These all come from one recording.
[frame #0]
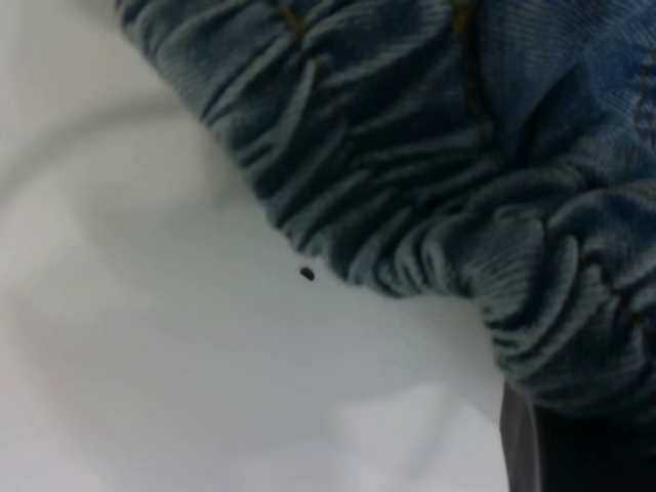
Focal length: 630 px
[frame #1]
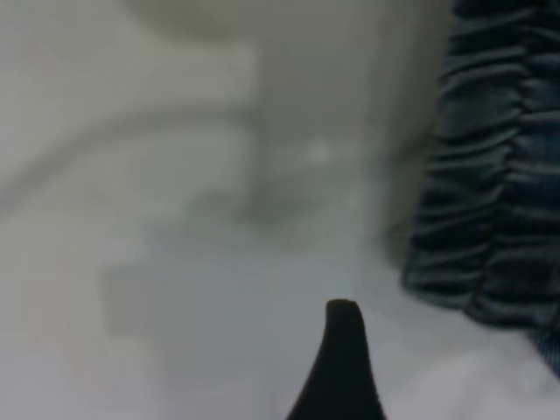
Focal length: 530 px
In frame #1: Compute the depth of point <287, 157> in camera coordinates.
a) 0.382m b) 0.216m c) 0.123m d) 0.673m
c
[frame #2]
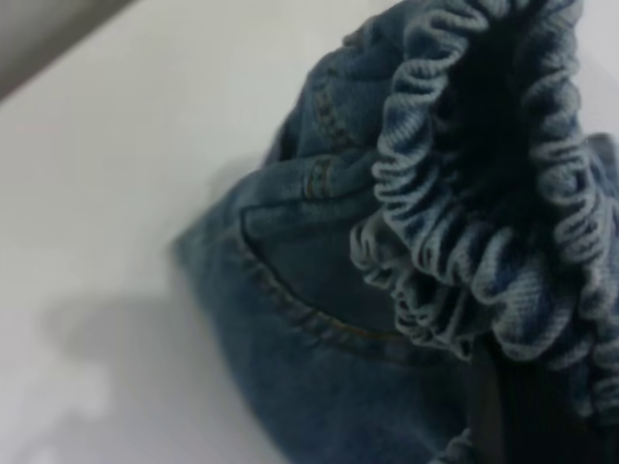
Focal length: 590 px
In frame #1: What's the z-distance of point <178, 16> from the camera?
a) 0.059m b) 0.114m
b
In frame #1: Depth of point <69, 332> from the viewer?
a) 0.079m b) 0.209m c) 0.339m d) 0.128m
d
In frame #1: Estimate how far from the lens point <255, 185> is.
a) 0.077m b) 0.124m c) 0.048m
b
